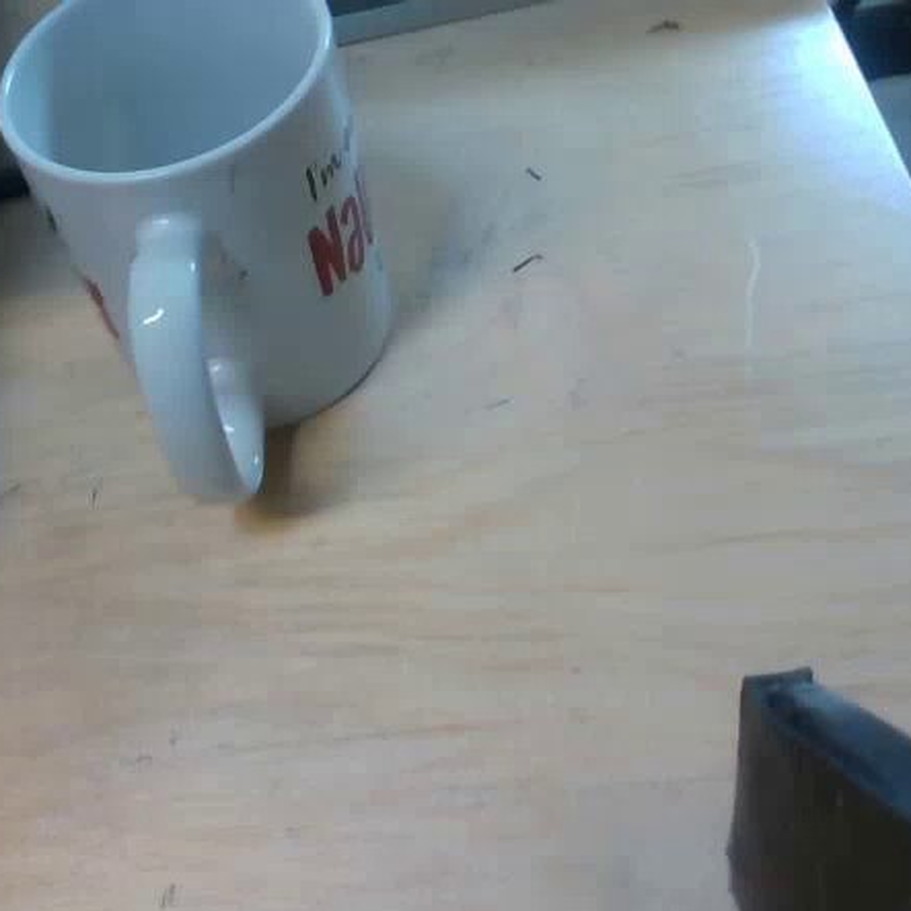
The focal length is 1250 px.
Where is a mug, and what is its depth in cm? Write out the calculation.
Location: (280, 288)
Opposite edges: (76, 265), (367, 203)
Apparent size = √((367 - 76)² + (265 - 203)²) = 298 px
True size ≈ 7.5 cm
Distance from the camera = focal length × true size / apparent size = 1250 × 7.5 / 298 = 31.5 cm
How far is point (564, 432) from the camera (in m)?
0.330
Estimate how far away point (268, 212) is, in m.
0.291
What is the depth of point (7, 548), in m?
0.347
